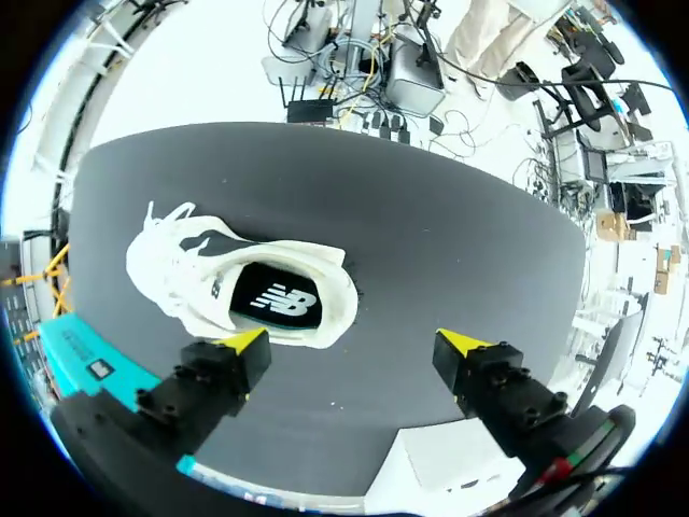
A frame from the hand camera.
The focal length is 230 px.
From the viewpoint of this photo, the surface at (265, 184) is twenty-four centimetres away.
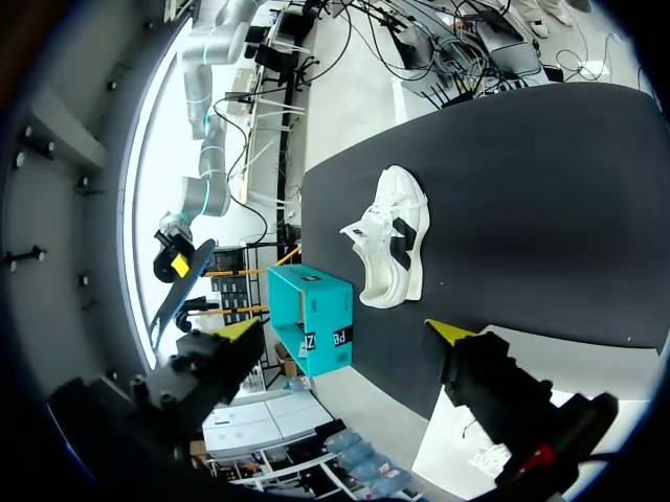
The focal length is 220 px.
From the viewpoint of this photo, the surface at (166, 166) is two hundred thirty-four centimetres away.
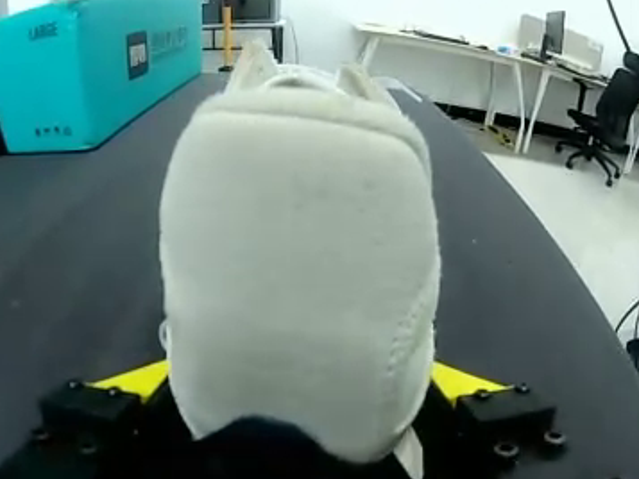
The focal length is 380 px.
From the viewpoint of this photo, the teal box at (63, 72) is twenty-seven centimetres away.
